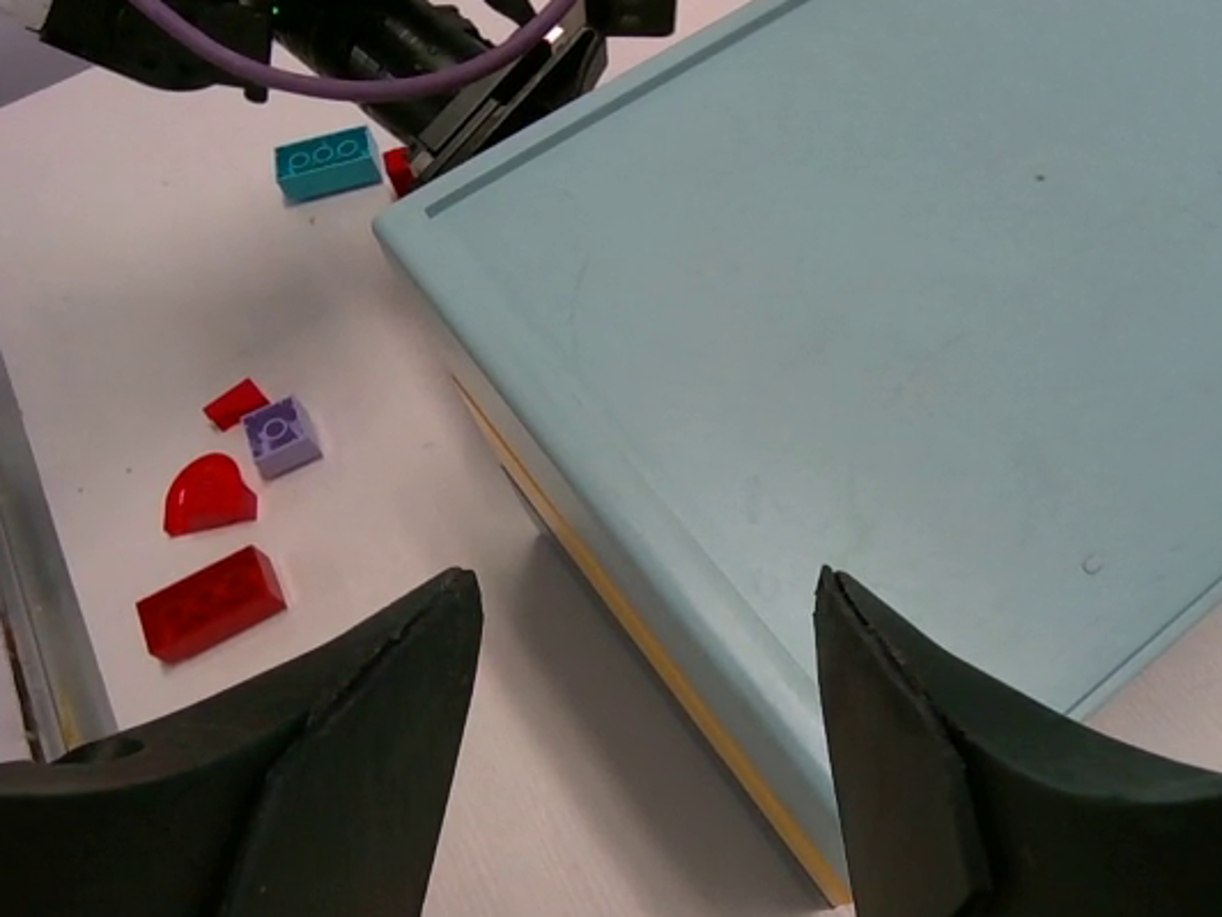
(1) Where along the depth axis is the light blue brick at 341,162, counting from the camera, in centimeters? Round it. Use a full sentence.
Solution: The z-distance from the camera to the light blue brick at 341,162 is 58 centimeters.
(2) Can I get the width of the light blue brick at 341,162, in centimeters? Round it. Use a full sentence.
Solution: The width across the light blue brick at 341,162 works out to 4 centimeters.
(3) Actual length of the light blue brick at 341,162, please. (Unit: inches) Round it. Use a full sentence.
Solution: Based on the photo, the length of the light blue brick at 341,162 is estimated at 3 inches.
